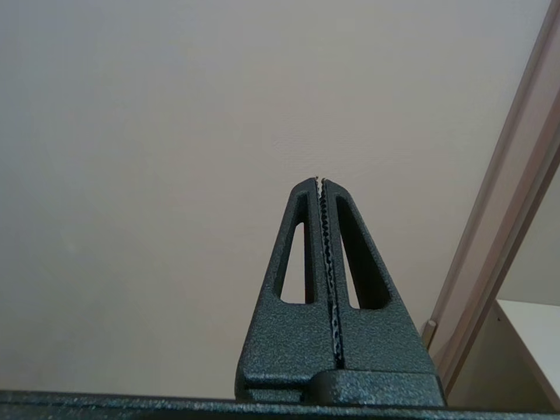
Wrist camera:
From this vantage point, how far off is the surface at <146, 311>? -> The surface at <146, 311> sits 0.648 m from the camera.
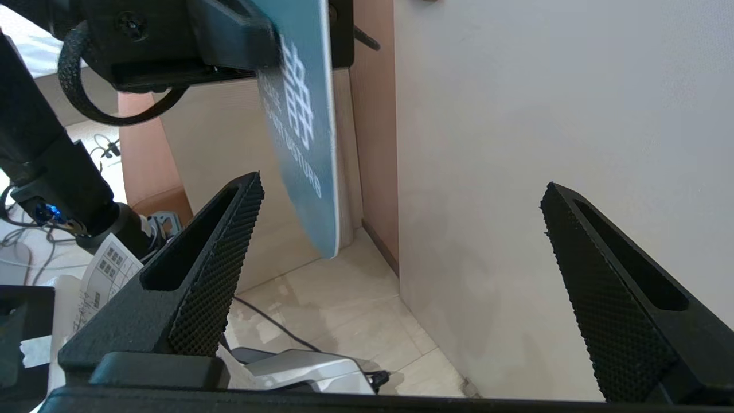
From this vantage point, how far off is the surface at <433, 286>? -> The surface at <433, 286> sits 0.787 m from the camera.
